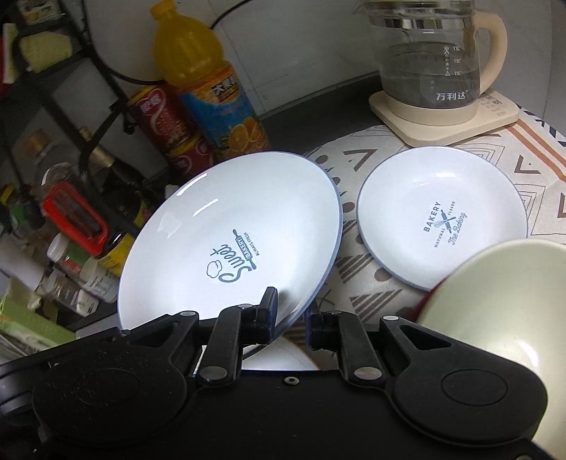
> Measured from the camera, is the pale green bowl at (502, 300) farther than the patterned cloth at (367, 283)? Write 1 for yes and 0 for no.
0
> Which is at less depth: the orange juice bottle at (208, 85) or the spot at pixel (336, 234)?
the spot at pixel (336, 234)
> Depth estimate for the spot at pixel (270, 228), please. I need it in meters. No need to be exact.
0.19 meters
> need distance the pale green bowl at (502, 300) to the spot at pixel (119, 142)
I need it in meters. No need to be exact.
0.46 meters
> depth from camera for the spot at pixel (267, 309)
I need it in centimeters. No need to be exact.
11 centimeters
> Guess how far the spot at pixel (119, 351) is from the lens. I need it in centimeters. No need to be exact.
6 centimeters
